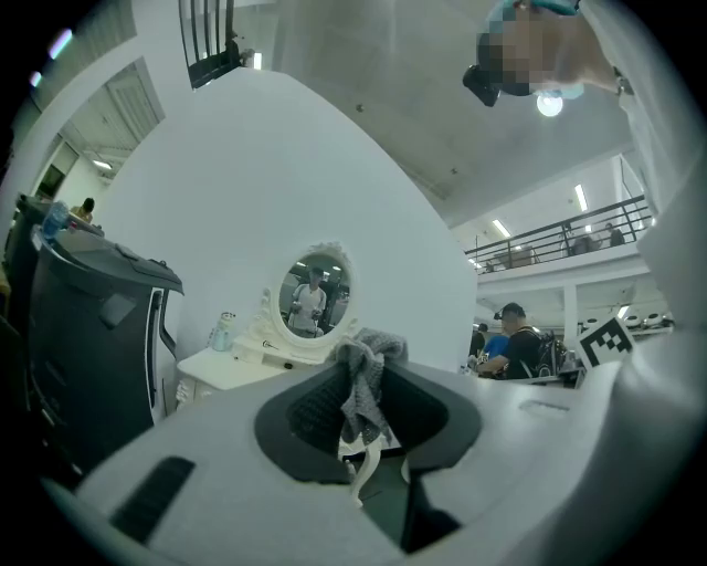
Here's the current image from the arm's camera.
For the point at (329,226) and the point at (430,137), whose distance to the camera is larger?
The point at (430,137)
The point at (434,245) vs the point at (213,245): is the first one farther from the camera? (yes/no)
Yes
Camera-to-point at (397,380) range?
84 mm
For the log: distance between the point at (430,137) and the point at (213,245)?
4839 mm
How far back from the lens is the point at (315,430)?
68 mm
